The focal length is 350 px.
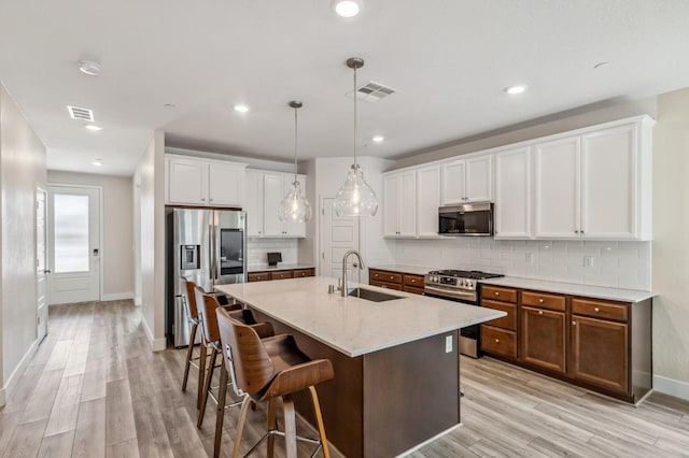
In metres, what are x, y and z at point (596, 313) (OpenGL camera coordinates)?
(2.20, -0.74, -3.06)

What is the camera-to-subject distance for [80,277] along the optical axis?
23.1 ft

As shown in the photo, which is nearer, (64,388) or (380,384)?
(380,384)

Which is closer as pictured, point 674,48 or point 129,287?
point 674,48

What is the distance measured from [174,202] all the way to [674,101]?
5.43 m

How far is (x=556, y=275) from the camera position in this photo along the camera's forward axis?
3.88 meters

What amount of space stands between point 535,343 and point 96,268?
26.0 ft

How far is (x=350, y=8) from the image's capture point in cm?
192

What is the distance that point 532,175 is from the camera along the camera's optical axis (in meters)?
3.83

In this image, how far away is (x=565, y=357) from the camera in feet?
10.7

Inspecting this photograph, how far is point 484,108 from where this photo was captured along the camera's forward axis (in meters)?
3.54

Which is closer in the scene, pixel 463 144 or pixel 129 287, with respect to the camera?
pixel 463 144

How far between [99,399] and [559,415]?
3.83 meters

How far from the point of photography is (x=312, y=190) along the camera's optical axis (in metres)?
5.87

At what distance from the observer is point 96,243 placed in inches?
283

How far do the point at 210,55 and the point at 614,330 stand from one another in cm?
385

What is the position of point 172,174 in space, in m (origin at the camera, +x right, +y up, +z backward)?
(-2.25, 0.71, -4.60)

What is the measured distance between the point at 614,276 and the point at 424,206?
7.71 feet

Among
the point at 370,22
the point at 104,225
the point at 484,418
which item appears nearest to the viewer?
the point at 370,22

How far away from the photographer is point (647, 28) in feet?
6.95

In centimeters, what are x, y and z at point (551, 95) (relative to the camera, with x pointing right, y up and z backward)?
(188, 121, -318)

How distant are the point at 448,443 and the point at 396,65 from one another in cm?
270

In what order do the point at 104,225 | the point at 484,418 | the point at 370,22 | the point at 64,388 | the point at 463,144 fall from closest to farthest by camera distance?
1. the point at 370,22
2. the point at 484,418
3. the point at 64,388
4. the point at 463,144
5. the point at 104,225
